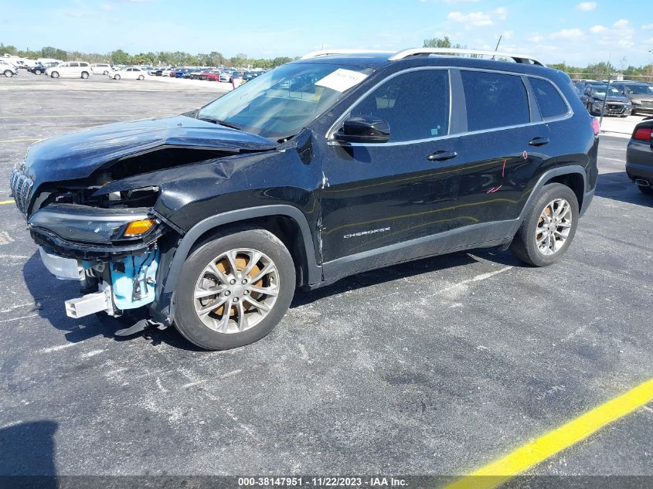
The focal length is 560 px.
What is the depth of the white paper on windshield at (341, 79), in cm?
413.3
